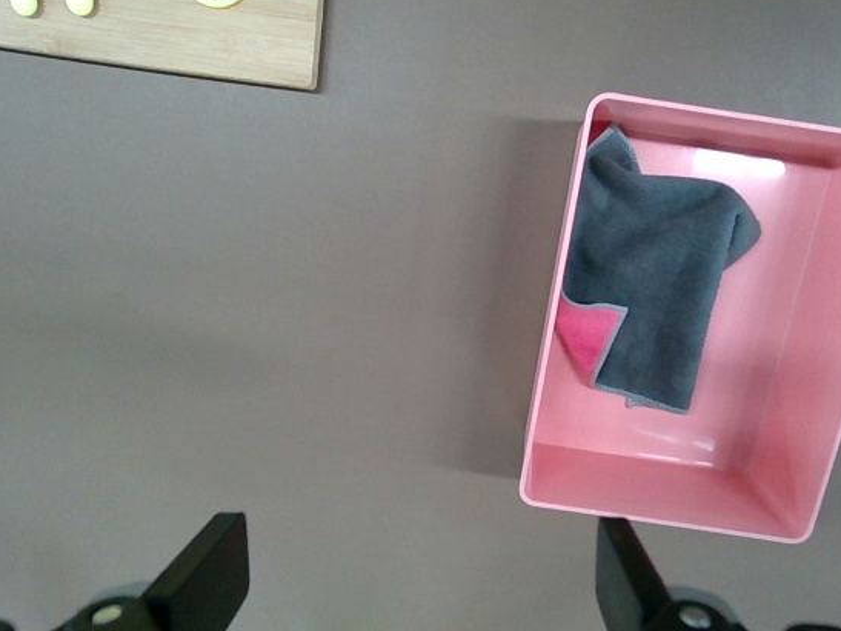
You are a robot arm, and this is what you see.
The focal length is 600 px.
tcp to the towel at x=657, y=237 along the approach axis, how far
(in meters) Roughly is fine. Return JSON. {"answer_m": 0.36}
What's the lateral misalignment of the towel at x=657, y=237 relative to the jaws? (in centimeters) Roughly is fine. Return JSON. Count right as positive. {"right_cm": 18}
